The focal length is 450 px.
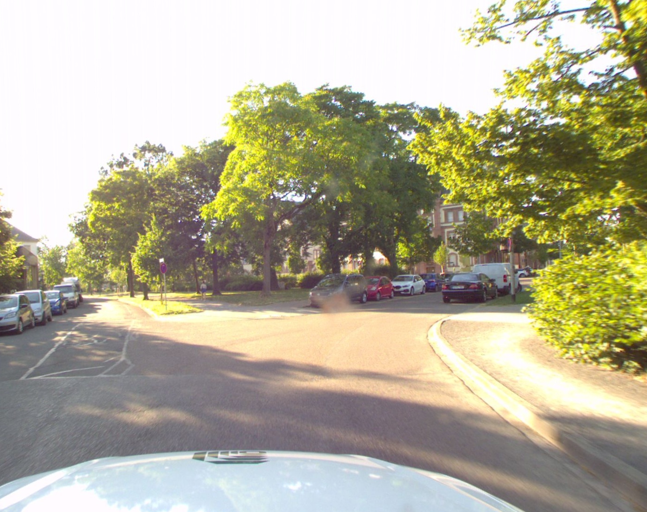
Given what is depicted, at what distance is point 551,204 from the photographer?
397 inches

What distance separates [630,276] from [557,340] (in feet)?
6.83

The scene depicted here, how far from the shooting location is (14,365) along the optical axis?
782cm

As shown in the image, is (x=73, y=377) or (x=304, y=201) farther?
(x=304, y=201)

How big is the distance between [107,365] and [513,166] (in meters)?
7.55

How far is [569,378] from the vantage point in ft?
21.1

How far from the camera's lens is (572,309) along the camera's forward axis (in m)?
7.16

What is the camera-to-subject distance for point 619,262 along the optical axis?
687 centimetres

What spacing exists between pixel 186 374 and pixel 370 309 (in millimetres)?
14030

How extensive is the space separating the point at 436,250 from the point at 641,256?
7253 centimetres

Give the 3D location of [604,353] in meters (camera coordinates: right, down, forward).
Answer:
(3.60, 1.31, 6.97)

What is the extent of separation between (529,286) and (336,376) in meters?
3.99

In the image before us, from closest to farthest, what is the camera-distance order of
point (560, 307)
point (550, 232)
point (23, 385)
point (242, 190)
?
point (23, 385)
point (560, 307)
point (550, 232)
point (242, 190)

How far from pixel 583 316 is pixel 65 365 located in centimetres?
858

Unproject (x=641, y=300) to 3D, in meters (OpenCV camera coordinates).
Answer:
(3.53, 0.53, 6.15)

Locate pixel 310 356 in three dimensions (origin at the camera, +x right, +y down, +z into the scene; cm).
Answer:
(-32, 190, 869)

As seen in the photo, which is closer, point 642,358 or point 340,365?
point 642,358

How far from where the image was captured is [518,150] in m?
8.34

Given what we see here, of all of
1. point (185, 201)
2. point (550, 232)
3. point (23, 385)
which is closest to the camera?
point (23, 385)

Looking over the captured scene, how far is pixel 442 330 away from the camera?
11748 mm

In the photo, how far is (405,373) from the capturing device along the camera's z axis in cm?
740

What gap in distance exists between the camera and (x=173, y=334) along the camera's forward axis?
12.5m

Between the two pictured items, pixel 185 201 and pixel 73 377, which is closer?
pixel 73 377
